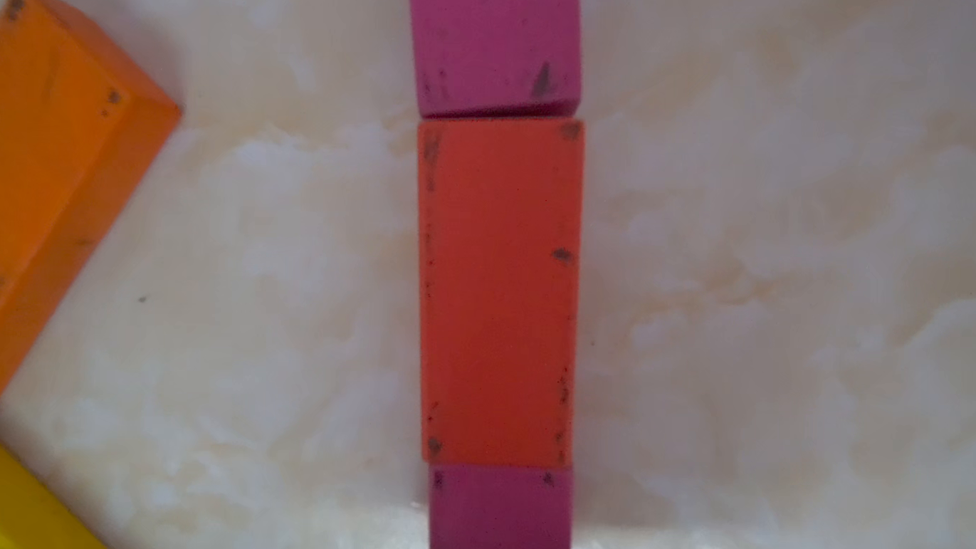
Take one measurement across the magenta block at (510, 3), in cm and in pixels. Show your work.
True span ≈ 2.9 cm
Opposite edges: (411, 5), (578, 2)
Apparent span = √((578 − 411)² + (5 − 2)²) = 167 px
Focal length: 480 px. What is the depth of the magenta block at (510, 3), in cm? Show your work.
Distance from the camera = focal length × true span ÷ apparent span = 480 × 2.9 ÷ 167 = 8.3 cm
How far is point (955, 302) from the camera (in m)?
0.095
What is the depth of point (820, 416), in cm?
10.1
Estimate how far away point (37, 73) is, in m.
0.090
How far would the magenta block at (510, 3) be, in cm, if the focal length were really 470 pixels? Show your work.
Distance from the camera = focal length × true span ÷ apparent span = 470 × 2.9 ÷ 167 = 8.2 cm
